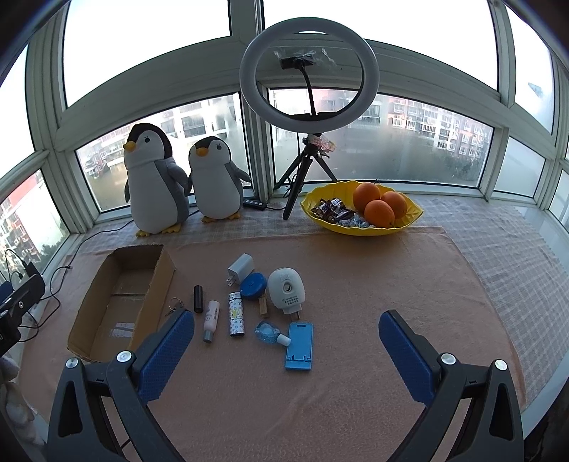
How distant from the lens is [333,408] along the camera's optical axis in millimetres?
226

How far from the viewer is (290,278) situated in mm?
329

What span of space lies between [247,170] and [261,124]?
0.15 meters

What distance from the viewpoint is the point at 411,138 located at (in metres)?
0.54

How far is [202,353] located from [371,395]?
25.4cm

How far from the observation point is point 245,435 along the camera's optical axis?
7.96 inches

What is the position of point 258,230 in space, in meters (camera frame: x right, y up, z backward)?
(-0.063, 0.040, -0.516)

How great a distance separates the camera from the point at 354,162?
1.968ft

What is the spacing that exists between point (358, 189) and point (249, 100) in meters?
0.33

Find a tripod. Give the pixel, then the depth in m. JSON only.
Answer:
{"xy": [305, 161], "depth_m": 0.480}

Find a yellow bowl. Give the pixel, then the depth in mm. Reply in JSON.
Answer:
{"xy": [362, 229], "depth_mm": 413}

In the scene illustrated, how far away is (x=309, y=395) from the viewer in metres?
0.24

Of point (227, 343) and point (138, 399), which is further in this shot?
point (227, 343)

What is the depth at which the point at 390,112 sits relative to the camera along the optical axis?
0.49 meters

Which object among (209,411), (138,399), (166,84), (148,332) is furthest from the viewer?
(166,84)

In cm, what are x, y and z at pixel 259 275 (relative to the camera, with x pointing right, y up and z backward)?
(-4.6, -4.8, -37.9)

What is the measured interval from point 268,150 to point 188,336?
1.703ft

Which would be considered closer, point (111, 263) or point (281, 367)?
point (281, 367)

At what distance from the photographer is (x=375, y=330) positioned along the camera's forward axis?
30.8 centimetres
